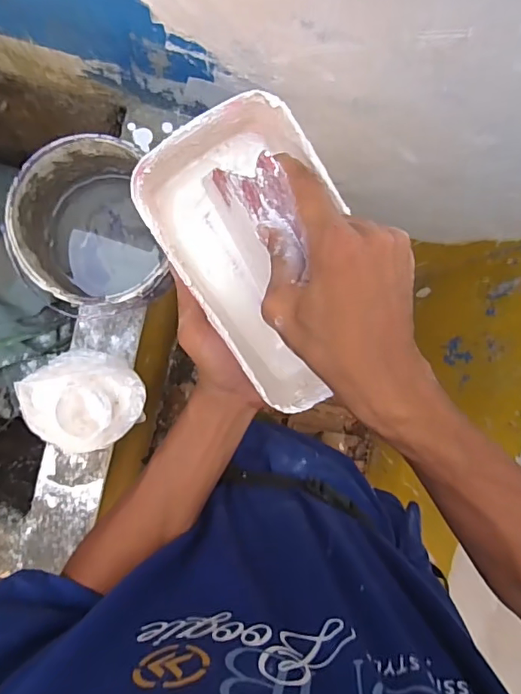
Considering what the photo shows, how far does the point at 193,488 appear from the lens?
1.322ft

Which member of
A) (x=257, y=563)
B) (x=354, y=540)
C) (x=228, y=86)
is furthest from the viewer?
(x=228, y=86)

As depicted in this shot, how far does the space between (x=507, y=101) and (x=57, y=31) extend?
0.521 metres

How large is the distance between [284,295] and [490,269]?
36.40 inches

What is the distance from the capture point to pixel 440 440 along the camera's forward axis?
0.289m

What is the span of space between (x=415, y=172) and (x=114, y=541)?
64.5 cm

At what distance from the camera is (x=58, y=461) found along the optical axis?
747 mm

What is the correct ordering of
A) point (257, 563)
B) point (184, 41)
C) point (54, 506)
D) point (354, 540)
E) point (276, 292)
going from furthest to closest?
point (54, 506)
point (184, 41)
point (354, 540)
point (257, 563)
point (276, 292)

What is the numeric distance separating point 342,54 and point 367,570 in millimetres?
479

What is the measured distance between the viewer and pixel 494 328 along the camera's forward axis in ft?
3.292

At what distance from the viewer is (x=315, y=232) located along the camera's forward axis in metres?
0.251

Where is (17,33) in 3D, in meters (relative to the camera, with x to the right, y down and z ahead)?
(-0.300, -0.388, 0.631)

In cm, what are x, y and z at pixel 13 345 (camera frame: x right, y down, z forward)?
(-46.1, -0.4, 95.4)

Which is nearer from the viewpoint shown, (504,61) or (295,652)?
(295,652)

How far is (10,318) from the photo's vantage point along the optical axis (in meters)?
0.971

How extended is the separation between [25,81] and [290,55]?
0.457 metres

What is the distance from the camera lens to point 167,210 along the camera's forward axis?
0.369m

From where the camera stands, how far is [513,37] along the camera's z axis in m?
0.429

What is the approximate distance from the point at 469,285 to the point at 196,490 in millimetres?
929

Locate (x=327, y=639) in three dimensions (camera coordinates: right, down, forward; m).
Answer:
(0.040, 0.174, 0.303)

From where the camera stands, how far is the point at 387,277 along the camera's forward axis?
257 millimetres

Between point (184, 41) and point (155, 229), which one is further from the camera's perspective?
point (184, 41)
